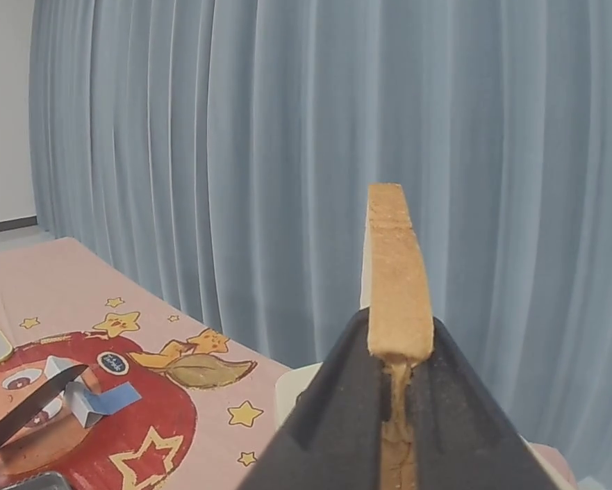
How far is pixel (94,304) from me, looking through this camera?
68.3 centimetres
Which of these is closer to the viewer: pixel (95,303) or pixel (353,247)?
pixel (95,303)
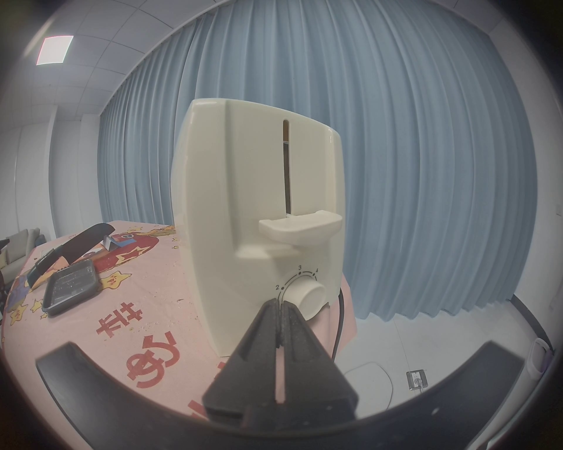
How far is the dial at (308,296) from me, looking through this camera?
8.8 centimetres
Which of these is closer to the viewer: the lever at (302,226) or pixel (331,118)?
the lever at (302,226)
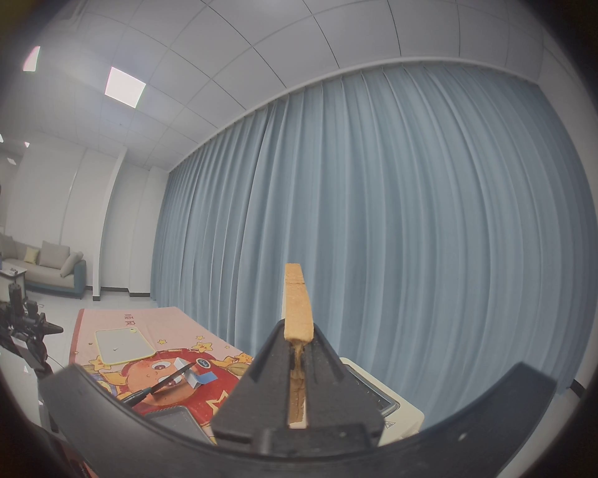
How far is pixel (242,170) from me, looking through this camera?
148.3 centimetres
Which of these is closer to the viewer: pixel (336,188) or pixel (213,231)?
pixel (336,188)
